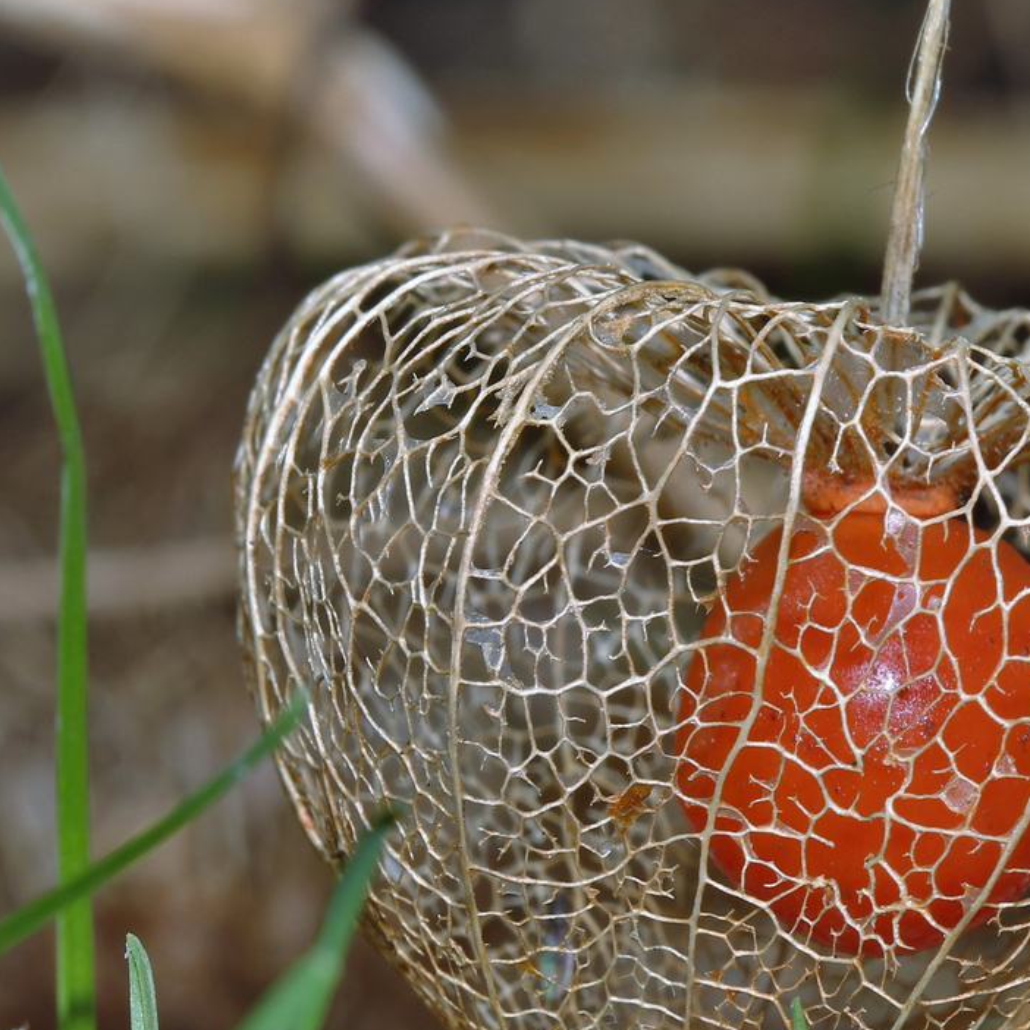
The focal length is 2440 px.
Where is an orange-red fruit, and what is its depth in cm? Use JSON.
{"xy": [882, 724], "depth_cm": 8.7}
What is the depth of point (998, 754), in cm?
8.6
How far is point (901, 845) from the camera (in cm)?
8.7
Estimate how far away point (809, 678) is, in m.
0.088
